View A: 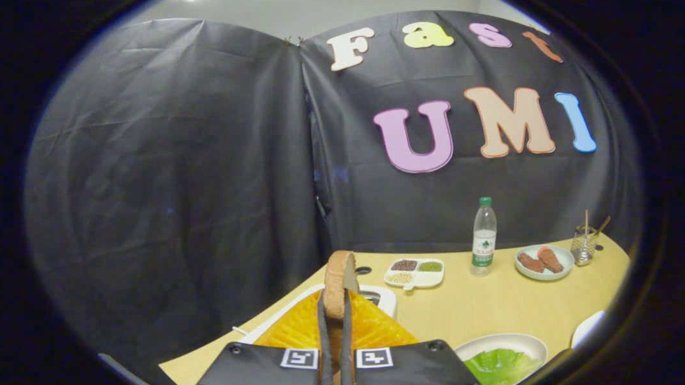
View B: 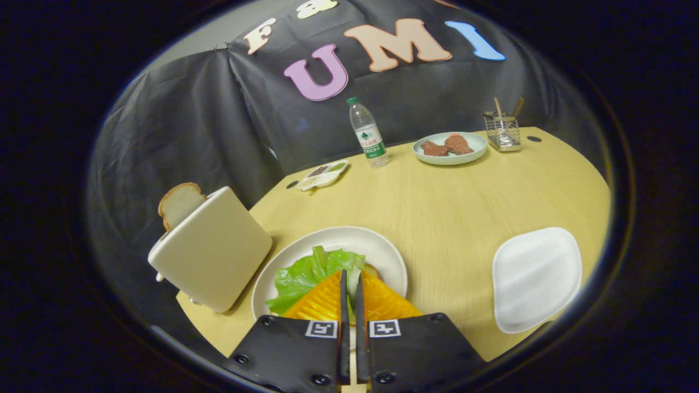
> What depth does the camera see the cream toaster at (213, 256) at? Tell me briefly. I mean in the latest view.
About 20.7 cm from the camera.
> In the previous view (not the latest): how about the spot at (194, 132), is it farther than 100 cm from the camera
no
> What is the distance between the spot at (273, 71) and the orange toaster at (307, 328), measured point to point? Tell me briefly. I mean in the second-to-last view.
roughly 104.4 cm
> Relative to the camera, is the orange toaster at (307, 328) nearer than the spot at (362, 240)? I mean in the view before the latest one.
yes
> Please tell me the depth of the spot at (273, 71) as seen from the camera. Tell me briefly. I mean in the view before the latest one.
Estimated at 77.6 cm.
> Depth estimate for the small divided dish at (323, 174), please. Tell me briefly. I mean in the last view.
Roughly 58.4 cm.
